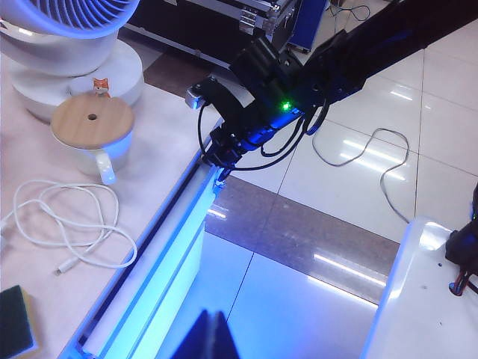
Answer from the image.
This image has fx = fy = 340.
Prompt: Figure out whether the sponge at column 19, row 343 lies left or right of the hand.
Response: left

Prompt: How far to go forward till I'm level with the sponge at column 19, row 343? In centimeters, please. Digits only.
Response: 14.8

